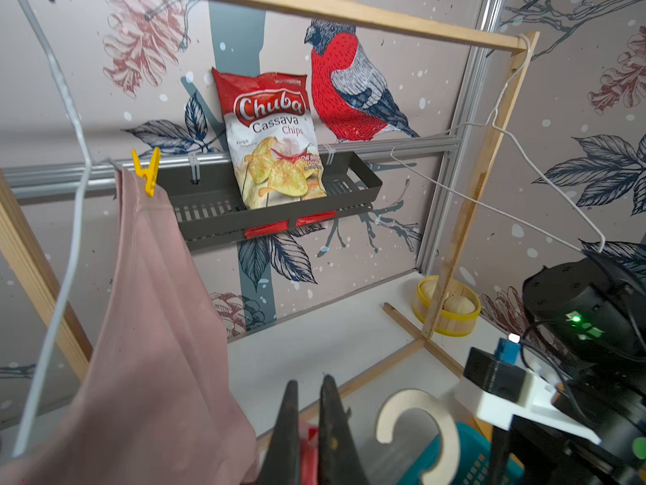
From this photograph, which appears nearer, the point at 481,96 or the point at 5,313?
the point at 5,313

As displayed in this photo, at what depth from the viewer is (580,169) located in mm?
633

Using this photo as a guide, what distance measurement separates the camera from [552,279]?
0.274 meters

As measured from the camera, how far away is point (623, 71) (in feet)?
1.812

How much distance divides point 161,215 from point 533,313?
0.386 m

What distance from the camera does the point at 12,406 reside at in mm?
483

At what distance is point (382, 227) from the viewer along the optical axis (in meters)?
0.893

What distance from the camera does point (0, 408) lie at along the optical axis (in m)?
0.473

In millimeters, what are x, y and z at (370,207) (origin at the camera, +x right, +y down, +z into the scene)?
(96, -70, 582)

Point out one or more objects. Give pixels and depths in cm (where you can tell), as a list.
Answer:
- chips bag [269, 138]: 45.3 cm
- black rack [354, 184]

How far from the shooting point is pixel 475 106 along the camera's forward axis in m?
0.779

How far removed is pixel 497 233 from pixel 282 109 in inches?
26.85

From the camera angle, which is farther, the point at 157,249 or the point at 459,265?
the point at 459,265

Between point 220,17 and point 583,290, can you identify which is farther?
point 220,17

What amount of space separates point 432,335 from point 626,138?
20.77 inches

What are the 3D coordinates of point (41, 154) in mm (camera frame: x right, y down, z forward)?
(-417, -122, 369)

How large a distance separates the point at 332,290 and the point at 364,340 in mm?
197

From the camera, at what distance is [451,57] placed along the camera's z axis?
2.366 feet
